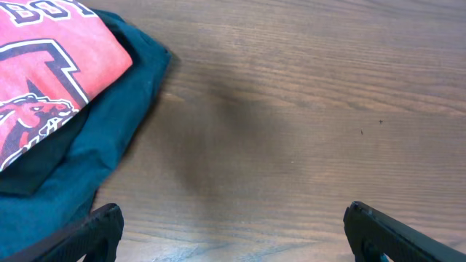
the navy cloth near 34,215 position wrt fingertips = 7.0 in to the left, 3.4 in down, 3.2 in forward
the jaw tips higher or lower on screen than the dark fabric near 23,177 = lower
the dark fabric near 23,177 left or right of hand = left
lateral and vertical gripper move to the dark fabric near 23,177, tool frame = 7.4 in to the left, 2.2 in down
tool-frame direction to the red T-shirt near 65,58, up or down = up
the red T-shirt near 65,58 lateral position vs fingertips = 5.4 in to the left
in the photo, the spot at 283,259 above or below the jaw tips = below
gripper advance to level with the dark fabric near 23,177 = 3.8 in
